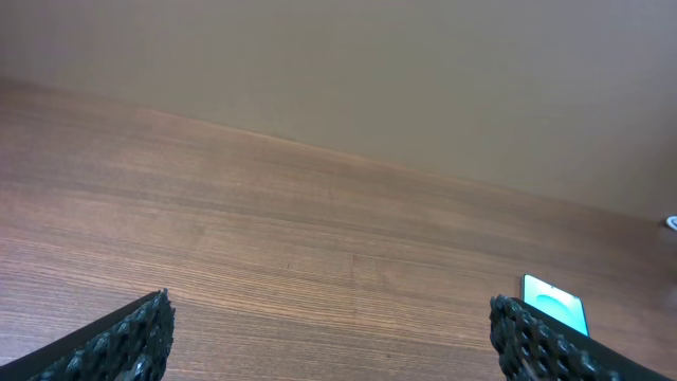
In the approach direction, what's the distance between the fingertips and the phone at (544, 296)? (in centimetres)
23 centimetres
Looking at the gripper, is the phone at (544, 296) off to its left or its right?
Right
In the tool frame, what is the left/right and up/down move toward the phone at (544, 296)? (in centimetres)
Right 24 centimetres; down 21 centimetres
